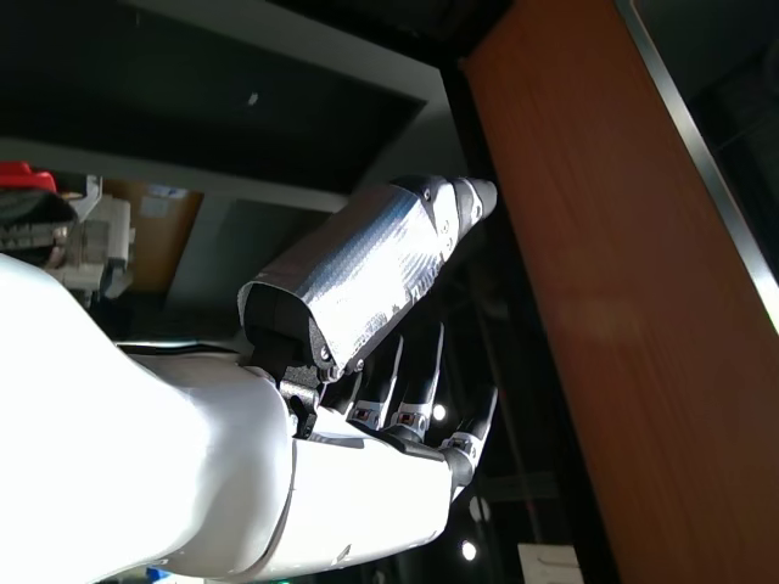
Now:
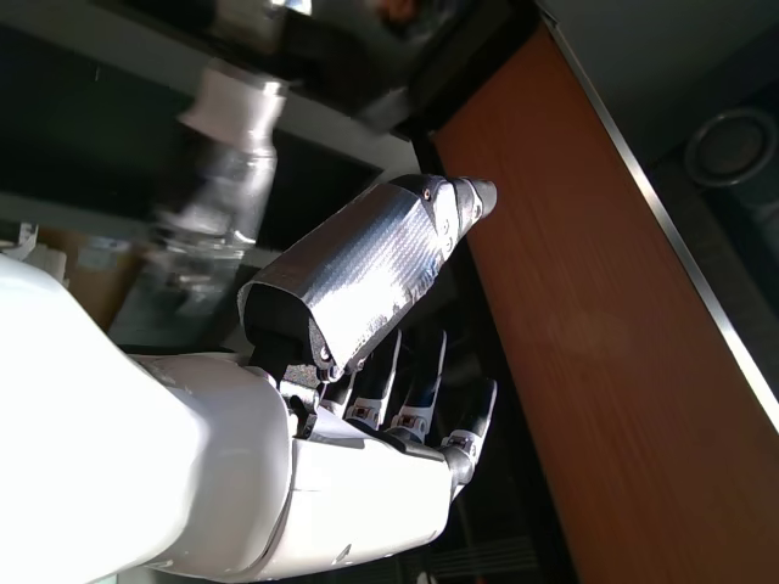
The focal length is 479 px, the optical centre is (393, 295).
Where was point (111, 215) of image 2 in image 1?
[165, 164]
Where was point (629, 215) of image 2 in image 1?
[658, 139]
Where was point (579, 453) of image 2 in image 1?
[600, 380]
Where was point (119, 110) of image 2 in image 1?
[162, 57]
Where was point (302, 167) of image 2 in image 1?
[344, 104]
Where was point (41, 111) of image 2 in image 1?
[92, 64]
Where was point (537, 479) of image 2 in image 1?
[558, 405]
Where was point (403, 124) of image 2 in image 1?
[432, 50]
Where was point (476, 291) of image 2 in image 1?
[504, 224]
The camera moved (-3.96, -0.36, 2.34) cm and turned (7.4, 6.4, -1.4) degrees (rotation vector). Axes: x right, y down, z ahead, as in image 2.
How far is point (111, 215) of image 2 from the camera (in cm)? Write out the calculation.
In image 1: (165, 164)
Lens distortion: small
Corrected for the turn = (165, 164) rotated by (-7.4, -6.4, 1.4) degrees = (106, 216)
Shift in x = 106 - 111 = -5 px, too small to triangulate
Estimated depth ≈ 258.4 cm
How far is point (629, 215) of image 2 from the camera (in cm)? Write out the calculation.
In image 1: (658, 139)
Lens distortion: small
Corrected for the turn = (658, 139) rotated by (-7.4, -6.4, 1.4) degrees = (588, 217)
Shift in x = 588 - 629 = -41 px
Pixels from centre = 588 - 393 = 195 px
Depth = (focal length × move right - pixels from centre × move ahead) / shift = (479 × (-3.96) - 195 × 2.34) / (-41) = (-1896.84 - 456.3) / (-41) = -2353.14 / (-41) = 57.4 cm
